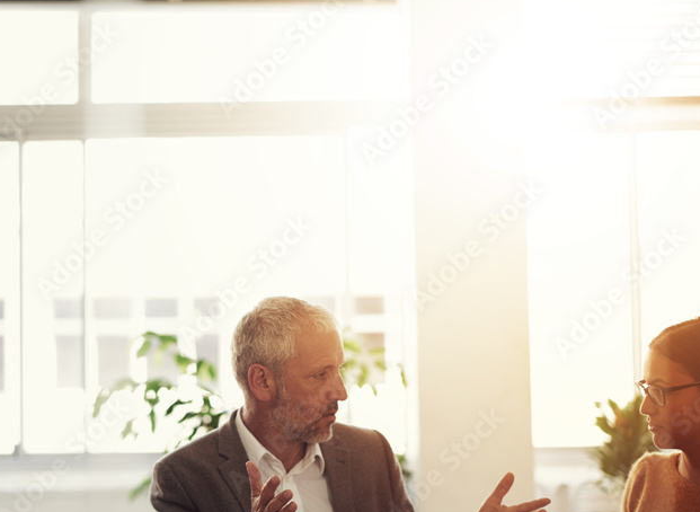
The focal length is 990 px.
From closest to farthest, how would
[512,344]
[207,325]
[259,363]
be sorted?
[259,363], [512,344], [207,325]

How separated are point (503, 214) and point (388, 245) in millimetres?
695

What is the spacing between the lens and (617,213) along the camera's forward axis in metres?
3.88

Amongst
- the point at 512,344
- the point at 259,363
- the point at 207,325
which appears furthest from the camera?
the point at 207,325

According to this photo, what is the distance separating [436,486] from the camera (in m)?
3.33

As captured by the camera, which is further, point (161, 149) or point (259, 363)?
point (161, 149)

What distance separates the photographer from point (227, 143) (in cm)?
407

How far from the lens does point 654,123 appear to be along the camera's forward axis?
157 inches

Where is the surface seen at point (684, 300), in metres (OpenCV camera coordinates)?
(0.88, 0.12, 2.58)

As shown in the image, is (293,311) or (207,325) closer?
(293,311)

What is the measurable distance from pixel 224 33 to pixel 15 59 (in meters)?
0.87

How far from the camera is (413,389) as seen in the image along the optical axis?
3.49 m

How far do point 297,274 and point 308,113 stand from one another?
0.66 metres

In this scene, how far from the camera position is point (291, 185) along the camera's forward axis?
4.05 meters

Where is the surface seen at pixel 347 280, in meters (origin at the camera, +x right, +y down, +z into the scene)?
(-0.01, 0.10, 3.98)

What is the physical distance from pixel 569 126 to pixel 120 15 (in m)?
1.88

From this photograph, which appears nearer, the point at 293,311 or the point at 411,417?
the point at 293,311

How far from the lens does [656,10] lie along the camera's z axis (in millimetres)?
4018

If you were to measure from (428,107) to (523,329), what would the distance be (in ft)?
2.77

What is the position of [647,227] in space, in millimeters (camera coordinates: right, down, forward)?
(1164, -111, 3868)

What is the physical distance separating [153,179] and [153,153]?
11 cm

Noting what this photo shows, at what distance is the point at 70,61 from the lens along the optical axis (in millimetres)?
4094

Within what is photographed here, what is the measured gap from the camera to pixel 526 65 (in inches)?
149
